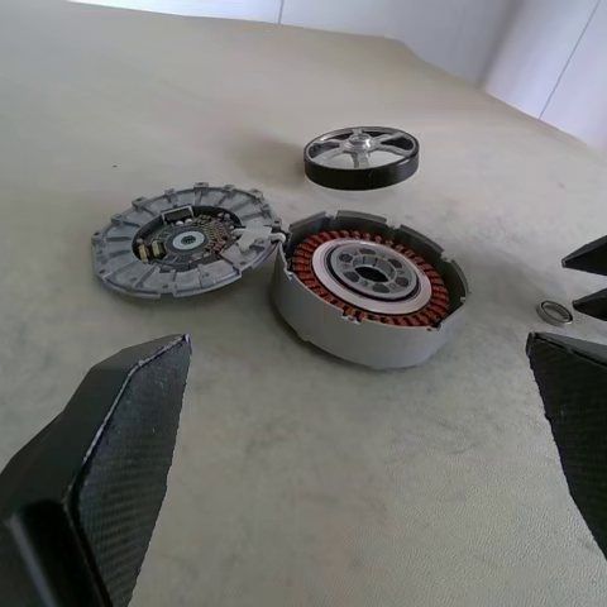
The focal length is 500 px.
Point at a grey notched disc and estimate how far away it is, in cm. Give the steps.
Position in the image: (172, 245)
Edges: (93, 262), (278, 219)
Size in pixels = √((278 - 93)² + (262 - 219)²) = 190 px
Physical size ≈ 8.9 cm
Distance from the camera = focal length · physical size / size in pixels = 500 · 8.9 / 190 = 23.4 cm
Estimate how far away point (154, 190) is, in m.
0.30
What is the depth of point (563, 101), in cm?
97.0
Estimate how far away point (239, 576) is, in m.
0.14
